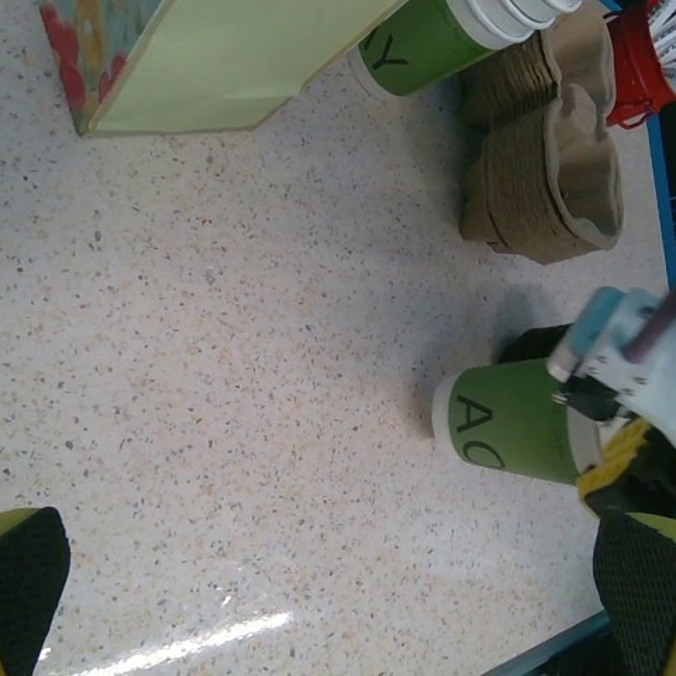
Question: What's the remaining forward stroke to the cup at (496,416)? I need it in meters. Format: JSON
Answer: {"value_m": 0.207}

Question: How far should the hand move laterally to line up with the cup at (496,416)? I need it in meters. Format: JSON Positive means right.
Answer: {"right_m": 0.100}

